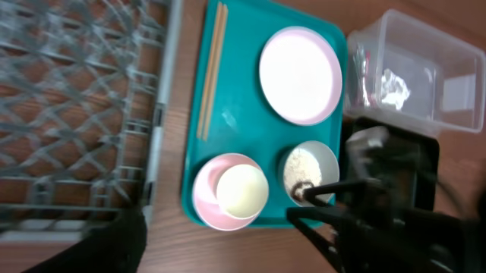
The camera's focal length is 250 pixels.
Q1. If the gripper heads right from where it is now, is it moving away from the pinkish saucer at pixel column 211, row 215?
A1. yes

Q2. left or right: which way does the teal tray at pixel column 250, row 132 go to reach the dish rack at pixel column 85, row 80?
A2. left

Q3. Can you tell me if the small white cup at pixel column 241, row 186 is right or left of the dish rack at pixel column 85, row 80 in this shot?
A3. right

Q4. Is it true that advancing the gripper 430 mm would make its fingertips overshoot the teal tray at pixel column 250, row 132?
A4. yes

